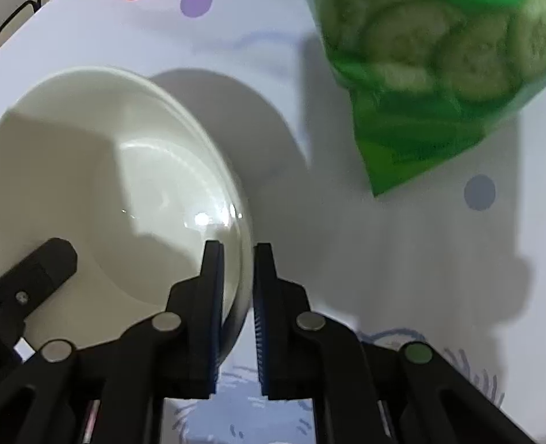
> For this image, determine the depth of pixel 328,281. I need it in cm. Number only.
14.8
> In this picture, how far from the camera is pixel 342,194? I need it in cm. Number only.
14.0
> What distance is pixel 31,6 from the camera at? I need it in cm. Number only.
66.1
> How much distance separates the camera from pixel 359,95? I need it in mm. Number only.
93
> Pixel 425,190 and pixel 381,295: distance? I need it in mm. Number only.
46
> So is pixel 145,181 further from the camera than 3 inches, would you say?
Yep
